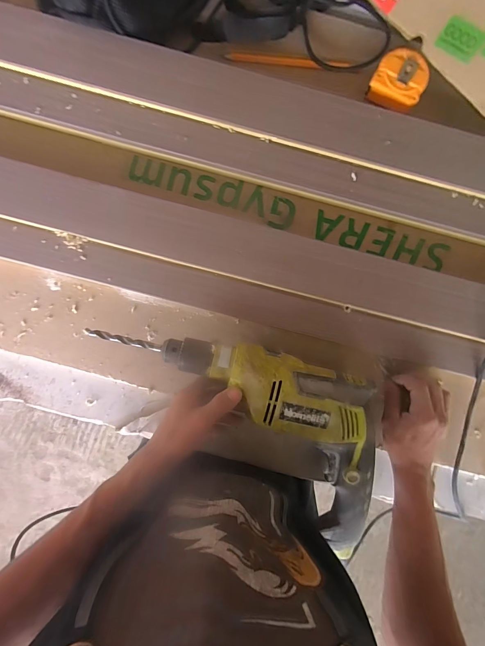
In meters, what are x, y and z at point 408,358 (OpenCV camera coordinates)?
(0.217, 0.047, 0.418)

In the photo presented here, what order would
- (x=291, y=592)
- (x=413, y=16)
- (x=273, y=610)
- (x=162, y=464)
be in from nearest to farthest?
1. (x=273, y=610)
2. (x=291, y=592)
3. (x=162, y=464)
4. (x=413, y=16)

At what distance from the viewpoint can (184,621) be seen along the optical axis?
0.653 feet

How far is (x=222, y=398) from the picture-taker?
350 millimetres

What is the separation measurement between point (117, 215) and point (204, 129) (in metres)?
0.16

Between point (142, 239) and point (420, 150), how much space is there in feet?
1.25

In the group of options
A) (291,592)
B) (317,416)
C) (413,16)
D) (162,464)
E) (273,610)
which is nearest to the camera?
(273,610)

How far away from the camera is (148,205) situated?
0.40 metres

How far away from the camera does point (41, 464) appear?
132.2 cm

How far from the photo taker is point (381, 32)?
0.43m

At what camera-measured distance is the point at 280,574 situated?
0.28m

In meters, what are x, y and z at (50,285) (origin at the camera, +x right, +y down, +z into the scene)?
(-0.253, -0.049, 0.421)

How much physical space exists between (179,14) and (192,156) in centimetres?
18.0

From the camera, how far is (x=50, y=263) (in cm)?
39.9

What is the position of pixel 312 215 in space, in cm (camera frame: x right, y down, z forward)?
(9.5, -14.7, 43.6)

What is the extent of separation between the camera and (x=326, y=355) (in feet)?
1.43

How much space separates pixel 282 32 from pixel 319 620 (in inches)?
25.12

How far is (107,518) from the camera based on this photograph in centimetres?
29.5

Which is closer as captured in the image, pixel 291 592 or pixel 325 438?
pixel 291 592

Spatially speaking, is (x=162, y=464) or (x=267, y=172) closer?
(x=162, y=464)

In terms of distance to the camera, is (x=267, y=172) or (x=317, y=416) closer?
(x=317, y=416)

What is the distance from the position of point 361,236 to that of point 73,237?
1.231 ft

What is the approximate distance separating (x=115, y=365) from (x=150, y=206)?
212 millimetres
